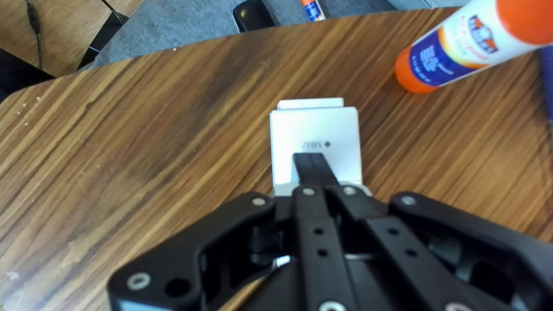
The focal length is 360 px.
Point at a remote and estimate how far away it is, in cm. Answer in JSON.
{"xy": [253, 15], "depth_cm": 65.1}
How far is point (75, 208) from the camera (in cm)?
18.8
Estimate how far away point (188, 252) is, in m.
0.10
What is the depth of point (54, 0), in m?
1.21
